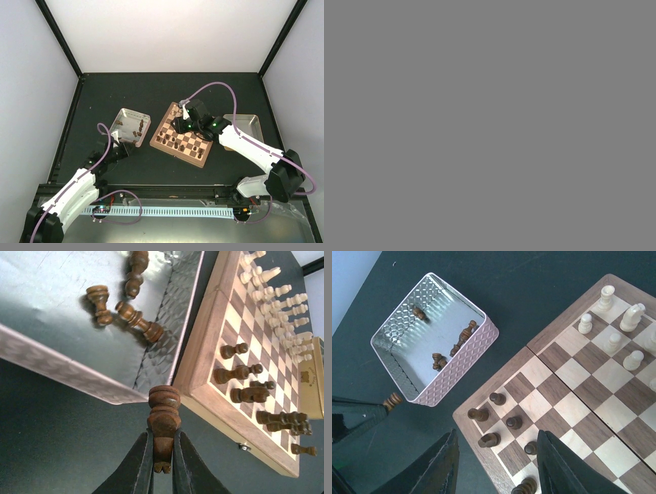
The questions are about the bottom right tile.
(1) How do the surface at (382, 461) and the board at (483, 453) compare, which is closer to the camera?
Solution: The board at (483, 453)
(2) How do the surface at (506, 321) and the surface at (537, 377) compare, which is closer to the camera?
Solution: The surface at (537, 377)
(3) How do the surface at (618, 422) and the surface at (530, 319) compare, which is closer to the camera?
Solution: The surface at (618, 422)
(4) How do the surface at (345, 484) and the surface at (609, 379) compare, which is closer to the camera?
Solution: The surface at (609, 379)
(5) how far between the surface at (382, 461) and the board at (483, 453)
Solution: 0.203 metres
(6) how far away is the surface at (609, 379) from the surface at (530, 319)
Solution: 0.144 metres
(7) How far is the surface at (537, 377) from the surface at (506, 321)?
Solution: 0.119 metres
